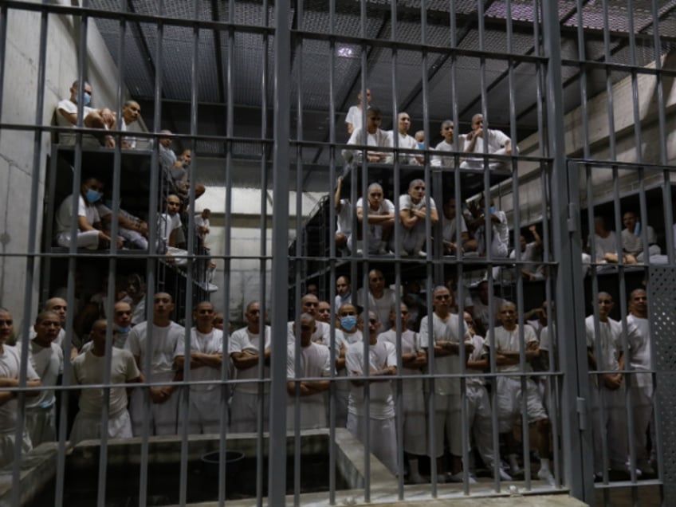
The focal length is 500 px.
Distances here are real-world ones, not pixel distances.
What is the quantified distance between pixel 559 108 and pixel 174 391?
3.90 meters

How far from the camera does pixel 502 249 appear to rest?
6.84 meters

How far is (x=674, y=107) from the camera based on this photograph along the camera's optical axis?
6.89 m

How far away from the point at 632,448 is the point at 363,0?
301cm

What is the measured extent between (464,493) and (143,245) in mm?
4431

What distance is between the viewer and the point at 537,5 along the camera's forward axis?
313 cm

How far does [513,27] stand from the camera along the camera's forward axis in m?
7.40

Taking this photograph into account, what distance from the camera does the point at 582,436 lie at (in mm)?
2889

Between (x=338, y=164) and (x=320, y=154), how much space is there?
209 cm

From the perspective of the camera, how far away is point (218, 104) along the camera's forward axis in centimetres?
982

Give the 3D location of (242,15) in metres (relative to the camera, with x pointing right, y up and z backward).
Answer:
(-1.41, 3.52, -7.34)

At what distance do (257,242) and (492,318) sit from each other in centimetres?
1220

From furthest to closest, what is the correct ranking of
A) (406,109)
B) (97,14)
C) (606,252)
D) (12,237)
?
(406,109), (606,252), (12,237), (97,14)

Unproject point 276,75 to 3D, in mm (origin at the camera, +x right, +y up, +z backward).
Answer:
(-338, 975, -2717)

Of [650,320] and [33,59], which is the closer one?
[650,320]

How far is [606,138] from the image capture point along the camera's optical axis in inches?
337

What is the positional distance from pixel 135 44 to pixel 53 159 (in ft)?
12.7

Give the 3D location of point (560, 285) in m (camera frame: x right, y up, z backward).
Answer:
(1.34, -0.19, -3.00)

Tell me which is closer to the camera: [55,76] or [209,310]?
[209,310]

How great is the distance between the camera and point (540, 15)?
10.9 ft

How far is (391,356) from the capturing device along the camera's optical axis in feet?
15.3

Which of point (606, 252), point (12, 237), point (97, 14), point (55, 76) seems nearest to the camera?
point (97, 14)
